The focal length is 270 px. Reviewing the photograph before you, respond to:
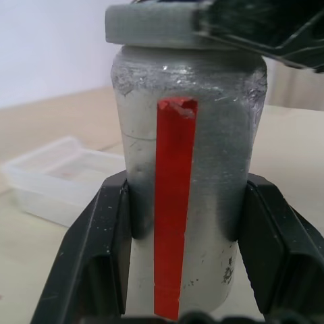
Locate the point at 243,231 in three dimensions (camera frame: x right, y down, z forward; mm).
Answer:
(26, 22, 85)

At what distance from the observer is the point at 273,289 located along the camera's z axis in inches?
2.58

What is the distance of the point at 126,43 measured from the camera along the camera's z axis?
0.210 ft

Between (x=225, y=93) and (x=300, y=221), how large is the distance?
0.124 feet

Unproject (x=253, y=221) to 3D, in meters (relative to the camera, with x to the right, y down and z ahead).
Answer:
(0.027, 0.017, 0.078)

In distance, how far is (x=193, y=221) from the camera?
0.248 feet

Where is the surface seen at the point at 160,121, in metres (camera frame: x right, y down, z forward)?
(0.000, -0.010, 0.063)

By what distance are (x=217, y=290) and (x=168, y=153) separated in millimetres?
59

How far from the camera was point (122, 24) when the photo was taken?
0.062 meters

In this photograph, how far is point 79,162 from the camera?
0.303 m

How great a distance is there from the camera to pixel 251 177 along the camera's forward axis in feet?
0.282

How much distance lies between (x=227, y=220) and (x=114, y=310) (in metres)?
0.040

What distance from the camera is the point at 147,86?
0.064m

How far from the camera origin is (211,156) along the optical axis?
0.068m

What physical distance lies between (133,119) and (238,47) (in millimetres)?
30

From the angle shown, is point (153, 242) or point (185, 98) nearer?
point (185, 98)

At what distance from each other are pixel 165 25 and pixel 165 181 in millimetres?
36

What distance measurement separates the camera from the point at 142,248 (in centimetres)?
9.0
